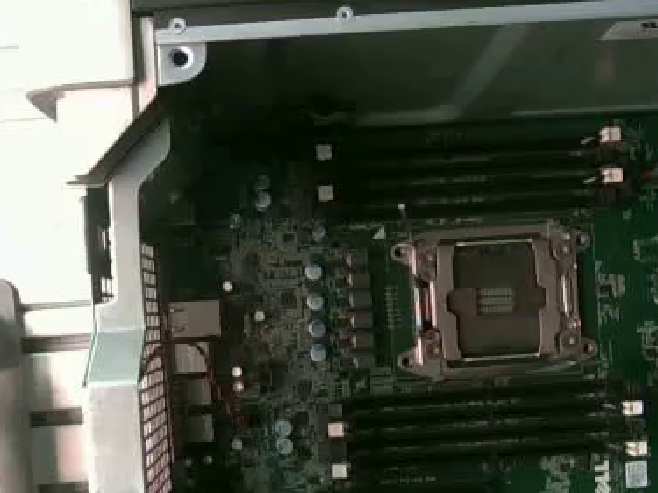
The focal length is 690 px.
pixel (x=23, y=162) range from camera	0.373 m.
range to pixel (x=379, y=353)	0.352 m.
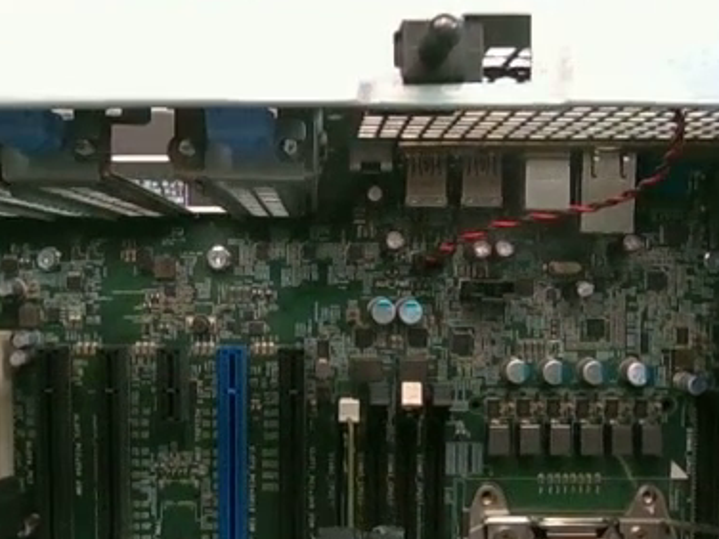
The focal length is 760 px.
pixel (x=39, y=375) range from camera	0.244 m.
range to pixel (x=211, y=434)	0.256 m.
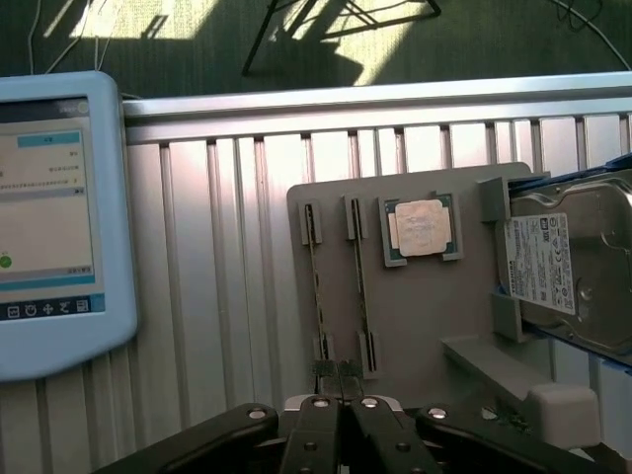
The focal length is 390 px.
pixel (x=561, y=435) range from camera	0.190 m.
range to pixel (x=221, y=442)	0.086 m.
